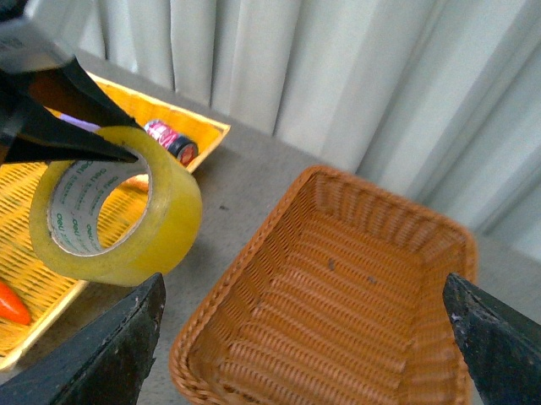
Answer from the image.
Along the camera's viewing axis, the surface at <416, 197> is 59.5 centimetres out.
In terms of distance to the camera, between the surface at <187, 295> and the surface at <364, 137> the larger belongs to the surface at <364, 137>.
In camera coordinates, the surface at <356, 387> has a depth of 32.5 centimetres.
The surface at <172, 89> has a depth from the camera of 68.5 centimetres.
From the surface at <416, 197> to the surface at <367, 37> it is 28.6 centimetres.
